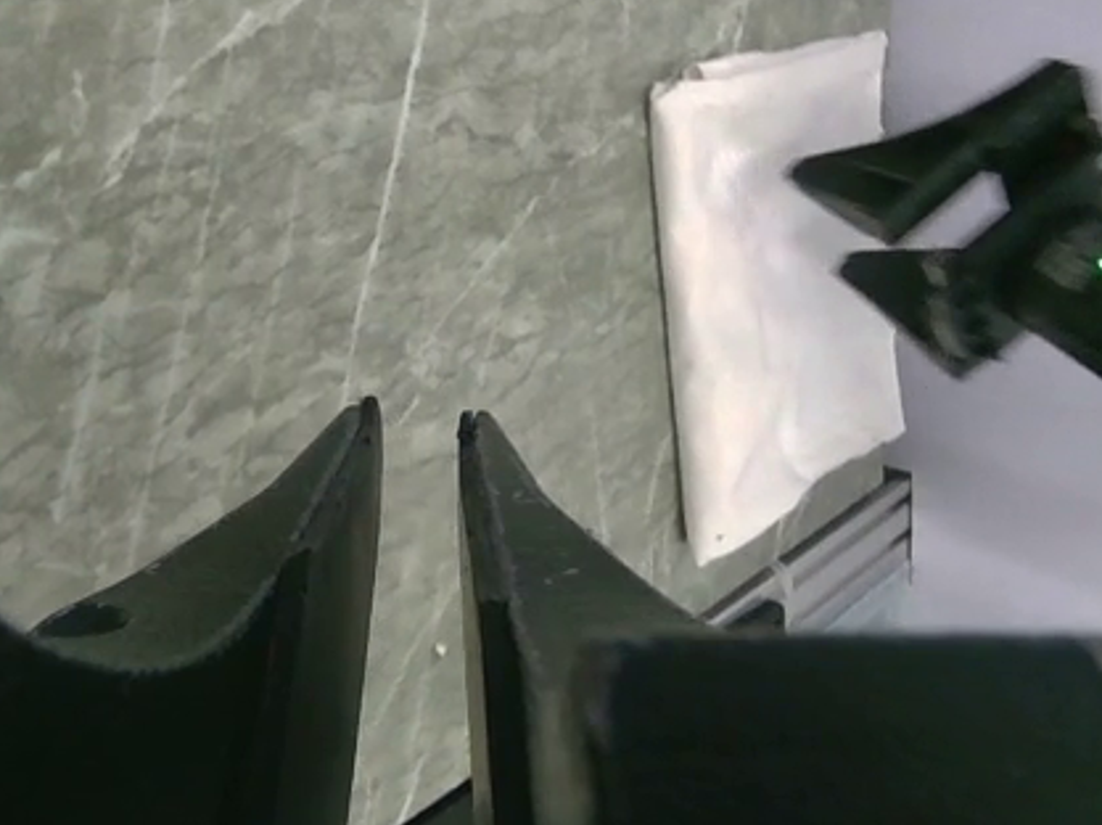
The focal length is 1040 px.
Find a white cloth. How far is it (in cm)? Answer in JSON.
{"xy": [783, 355], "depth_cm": 57.8}
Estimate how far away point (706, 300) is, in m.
0.528
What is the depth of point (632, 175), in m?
0.512
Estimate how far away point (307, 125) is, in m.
0.381
